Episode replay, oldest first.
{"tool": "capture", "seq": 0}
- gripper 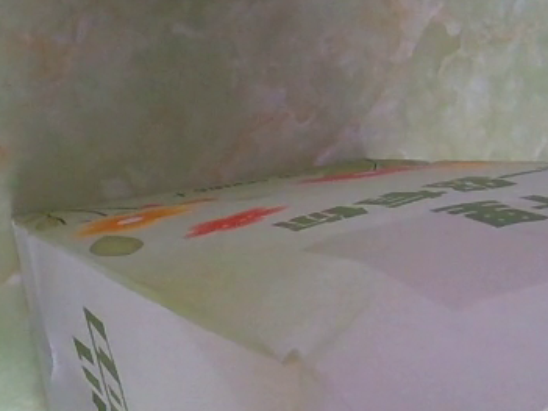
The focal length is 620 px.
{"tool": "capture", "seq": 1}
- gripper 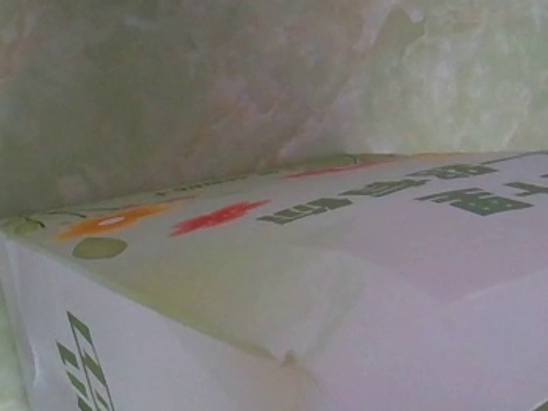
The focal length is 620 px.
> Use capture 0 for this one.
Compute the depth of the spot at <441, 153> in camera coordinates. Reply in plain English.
The spot at <441, 153> has a depth from the camera of 41.5 centimeters.
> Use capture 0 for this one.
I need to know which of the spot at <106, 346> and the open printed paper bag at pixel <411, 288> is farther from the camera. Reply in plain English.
Between the spot at <106, 346> and the open printed paper bag at pixel <411, 288>, the greater distance from the camera belongs to the spot at <106, 346>.
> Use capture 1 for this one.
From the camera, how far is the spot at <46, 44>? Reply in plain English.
Measured from the camera, the spot at <46, 44> is 29.0 centimeters away.
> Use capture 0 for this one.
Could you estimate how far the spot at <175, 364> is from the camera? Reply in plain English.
Along the camera's viewing axis, the spot at <175, 364> is 12.4 centimeters out.
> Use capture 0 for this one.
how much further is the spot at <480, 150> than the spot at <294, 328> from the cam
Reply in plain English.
Depth-wise, the spot at <480, 150> exceeds the spot at <294, 328> by 33.0 centimeters.
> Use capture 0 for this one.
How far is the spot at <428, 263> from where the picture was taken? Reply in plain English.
The camera sees the spot at <428, 263> at a depth of 12.6 centimeters.
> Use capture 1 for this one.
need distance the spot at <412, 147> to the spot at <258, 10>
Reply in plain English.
The direct distance between the spot at <412, 147> and the spot at <258, 10> works out to 14.0 centimeters.
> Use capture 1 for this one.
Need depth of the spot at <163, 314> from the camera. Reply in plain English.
The spot at <163, 314> sits 12.1 centimeters from the camera.
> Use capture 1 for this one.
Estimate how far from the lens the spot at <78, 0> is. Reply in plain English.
From the lens, the spot at <78, 0> is about 29.6 centimeters away.
